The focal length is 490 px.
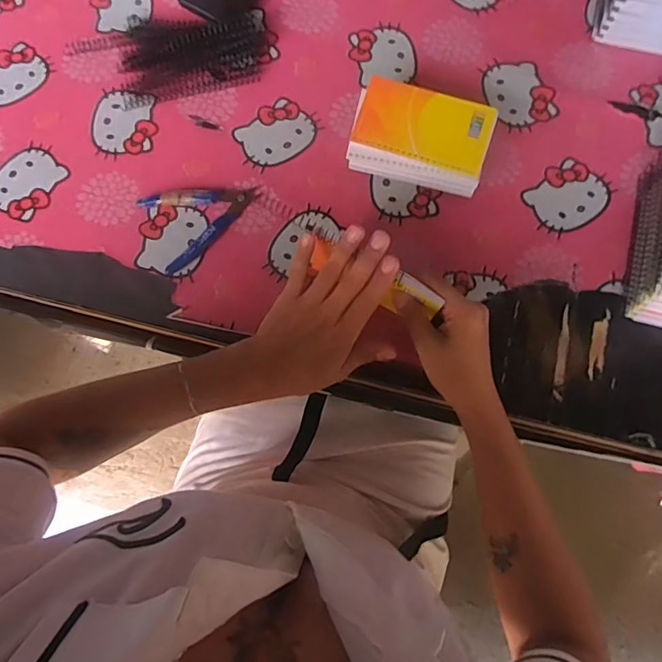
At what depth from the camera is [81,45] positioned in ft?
1.865

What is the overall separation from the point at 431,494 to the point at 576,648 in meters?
0.248

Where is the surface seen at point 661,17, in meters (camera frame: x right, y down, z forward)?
(0.352, -0.334, 0.515)

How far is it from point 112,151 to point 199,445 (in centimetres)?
37.0

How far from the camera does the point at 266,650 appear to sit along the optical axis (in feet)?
0.822

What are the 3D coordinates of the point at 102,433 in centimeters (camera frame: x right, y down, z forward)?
(-19.2, 8.6, 41.4)

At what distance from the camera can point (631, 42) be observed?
547 millimetres

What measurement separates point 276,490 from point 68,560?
0.257 meters

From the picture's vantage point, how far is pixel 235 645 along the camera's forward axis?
0.811 feet

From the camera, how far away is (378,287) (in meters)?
0.414

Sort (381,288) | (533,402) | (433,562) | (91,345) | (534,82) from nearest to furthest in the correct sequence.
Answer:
1. (381,288)
2. (533,402)
3. (534,82)
4. (433,562)
5. (91,345)

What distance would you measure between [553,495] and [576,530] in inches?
4.27

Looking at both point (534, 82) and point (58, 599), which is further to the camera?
point (534, 82)

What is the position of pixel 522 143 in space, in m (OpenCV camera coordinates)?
(0.209, -0.206, 0.533)

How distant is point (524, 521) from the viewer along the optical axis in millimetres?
413

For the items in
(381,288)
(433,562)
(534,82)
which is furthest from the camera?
(433,562)

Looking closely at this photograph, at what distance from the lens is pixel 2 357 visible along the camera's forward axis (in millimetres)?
1480

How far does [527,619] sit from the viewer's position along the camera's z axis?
0.413 meters

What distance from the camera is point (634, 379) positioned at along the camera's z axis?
47.8cm

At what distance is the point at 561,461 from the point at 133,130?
1.324m

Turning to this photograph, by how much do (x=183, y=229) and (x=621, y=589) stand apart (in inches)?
58.09

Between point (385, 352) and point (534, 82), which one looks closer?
point (385, 352)

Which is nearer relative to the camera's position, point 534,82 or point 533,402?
point 533,402
